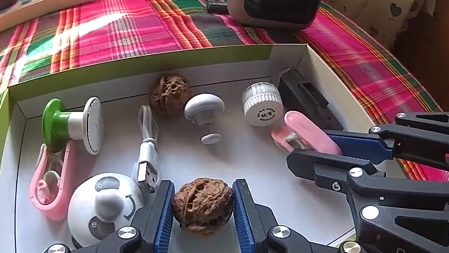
Prompt: If the power strip and the white mushroom-shaped knob got mixed up and traded places, where would the power strip sit relative to the white mushroom-shaped knob afterward, left or right?
Response: right

Prompt: After turning this image 90 degrees to the left, is the power strip in the bottom or top half?
Response: bottom

Prompt: If this photo were printed on thin paper and viewed through the back against a light, would the ribbed white cap seen at (262, 106) appear to the left or right of the round panda-faced gadget?
Response: left

Prompt: Along the image's horizontal, which way should someone push the round panda-faced gadget to move it toward the walnut, right or left?
Response: right

Prompt: If the photo is trimmed a little at a time from the top, which of the round panda-faced gadget or the power strip gets cut off first?
Response: the power strip

